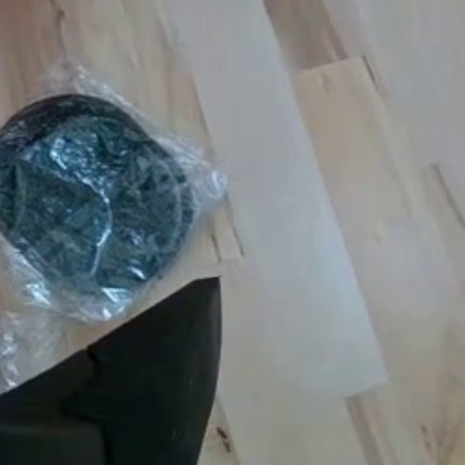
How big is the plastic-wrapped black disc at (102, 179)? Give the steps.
True span ~ 7.3 cm
Opposite edges: (25, 256), (147, 135)
Span in pixels = sqrt((147 - 25)**2 + (256 - 135)**2) = 172 px
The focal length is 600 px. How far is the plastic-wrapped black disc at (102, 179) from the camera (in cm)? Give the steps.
Distance from the camera = focal length * true span / span in pixels = 600 * 7.3 / 172 = 25.5 cm
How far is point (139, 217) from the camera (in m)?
0.253
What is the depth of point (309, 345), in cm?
25.3
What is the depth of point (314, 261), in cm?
26.2
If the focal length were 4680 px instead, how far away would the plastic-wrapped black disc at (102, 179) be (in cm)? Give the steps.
Distance from the camera = focal length * true span / span in pixels = 4680 * 7.3 / 172 = 198.6 cm
